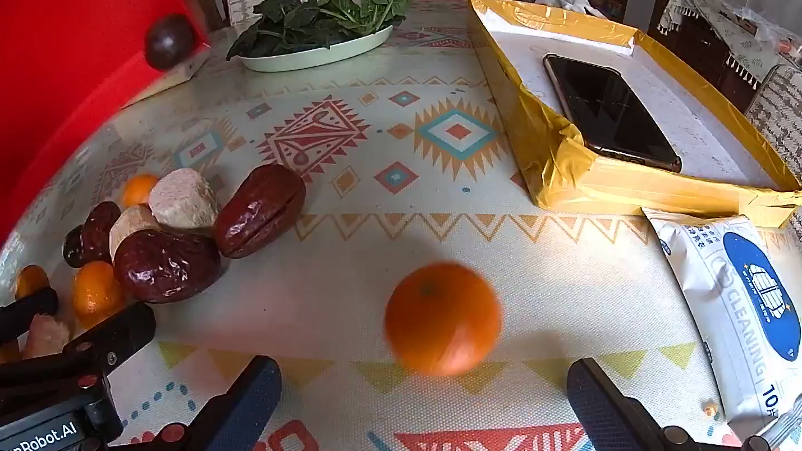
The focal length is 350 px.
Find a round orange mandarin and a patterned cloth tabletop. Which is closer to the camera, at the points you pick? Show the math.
Round orange mandarin: at (441, 318), depth ≈ 9.6 cm
Patterned cloth tabletop: at (407, 188), depth ≈ 16.8 cm
Comparison: 9.6 < 16.8
Closer: round orange mandarin
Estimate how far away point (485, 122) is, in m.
0.206
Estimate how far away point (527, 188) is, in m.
0.168
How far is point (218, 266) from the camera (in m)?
0.129
